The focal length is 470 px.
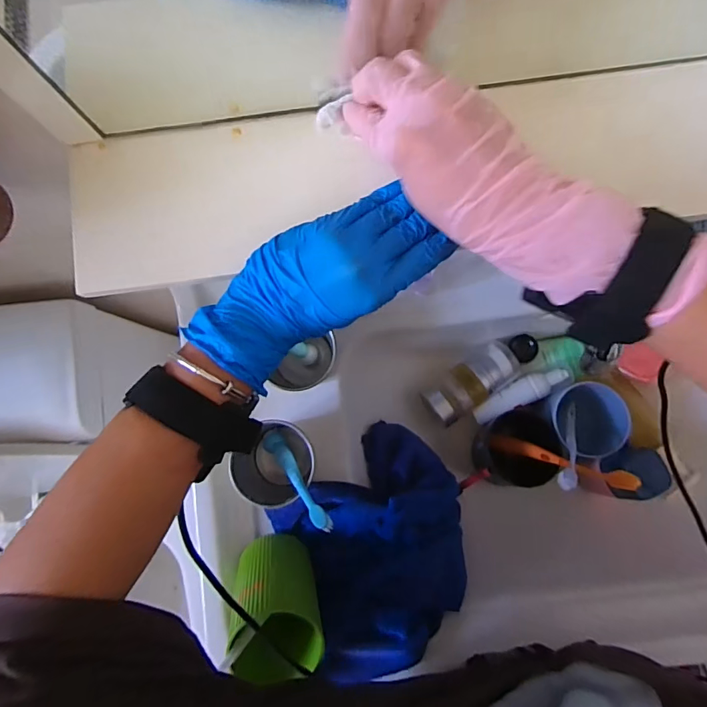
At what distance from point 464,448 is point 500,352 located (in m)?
0.133

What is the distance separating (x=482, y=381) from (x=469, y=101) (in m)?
0.387

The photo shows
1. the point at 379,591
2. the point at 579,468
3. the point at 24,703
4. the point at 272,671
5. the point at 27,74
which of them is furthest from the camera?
the point at 579,468

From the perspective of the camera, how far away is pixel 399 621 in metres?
0.441

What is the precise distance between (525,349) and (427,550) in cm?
27.1

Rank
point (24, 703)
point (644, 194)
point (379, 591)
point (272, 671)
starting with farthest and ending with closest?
1. point (379, 591)
2. point (272, 671)
3. point (644, 194)
4. point (24, 703)

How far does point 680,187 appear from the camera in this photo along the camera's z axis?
30.9cm

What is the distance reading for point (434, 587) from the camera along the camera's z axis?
0.447 m

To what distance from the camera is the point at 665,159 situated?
309 mm

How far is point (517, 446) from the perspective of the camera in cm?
54.8

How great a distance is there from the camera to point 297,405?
1.606ft

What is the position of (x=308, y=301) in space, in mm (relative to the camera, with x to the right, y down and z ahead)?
(-26, -30, 266)

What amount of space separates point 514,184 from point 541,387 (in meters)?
0.401

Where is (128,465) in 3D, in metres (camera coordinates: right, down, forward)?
(-0.112, 0.056, 0.232)

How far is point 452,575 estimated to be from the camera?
1.512ft

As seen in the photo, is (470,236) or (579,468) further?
(579,468)

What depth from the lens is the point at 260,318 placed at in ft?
0.882

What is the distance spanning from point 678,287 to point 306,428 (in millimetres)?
362

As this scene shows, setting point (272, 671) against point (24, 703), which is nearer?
point (24, 703)

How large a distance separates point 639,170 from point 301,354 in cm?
32.5

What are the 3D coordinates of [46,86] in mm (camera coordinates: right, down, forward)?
(-168, -146, 255)

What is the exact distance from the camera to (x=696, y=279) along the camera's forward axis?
208 millimetres
